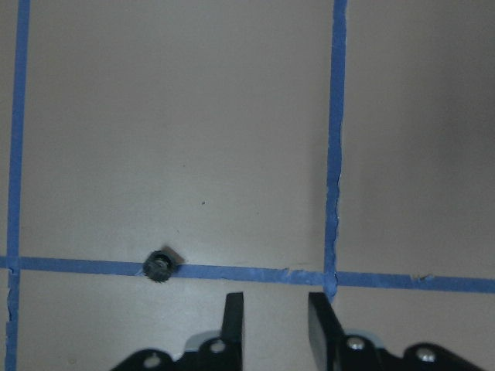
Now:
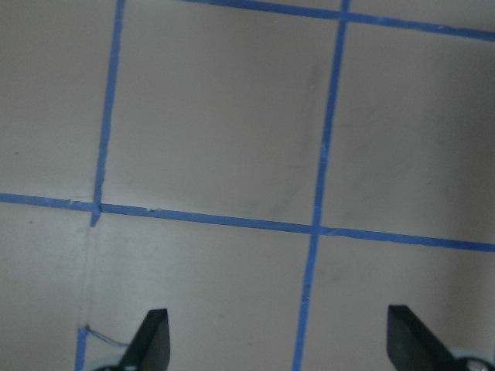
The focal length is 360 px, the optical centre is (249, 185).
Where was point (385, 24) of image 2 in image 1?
out of view
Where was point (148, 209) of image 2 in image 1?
[412, 277]
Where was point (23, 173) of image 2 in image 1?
[215, 233]
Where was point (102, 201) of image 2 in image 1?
[338, 269]
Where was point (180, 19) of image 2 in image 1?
out of view
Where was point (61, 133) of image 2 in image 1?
[268, 168]
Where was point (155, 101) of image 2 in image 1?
[410, 105]
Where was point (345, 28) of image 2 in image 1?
out of view
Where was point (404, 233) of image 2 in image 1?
out of view
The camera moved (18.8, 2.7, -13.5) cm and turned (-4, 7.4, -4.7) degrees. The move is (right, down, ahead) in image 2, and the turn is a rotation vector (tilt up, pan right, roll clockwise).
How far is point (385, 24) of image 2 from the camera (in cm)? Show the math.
Same point in image 1: out of view, so can't triangulate
Depth: about 39.9 cm
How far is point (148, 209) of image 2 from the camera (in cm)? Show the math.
Same point in image 1: (412, 277)
Lens distortion: small
Without the rotation = (412, 277) rotated by (4, -7.4, 4.7) degrees = (350, 257)
Parallax in x = 350 - 148 = 202 px
Pixels from centre = 350 - 249 = 101 px
Depth = (focal length * move right - pixels from centre * move ahead) / parallax = (360 * 18.8 - 101 * (-13.5)) / 202 = (6768 - (-1363.5)) / 202 = 8131.5 / 202 = 40.3 cm
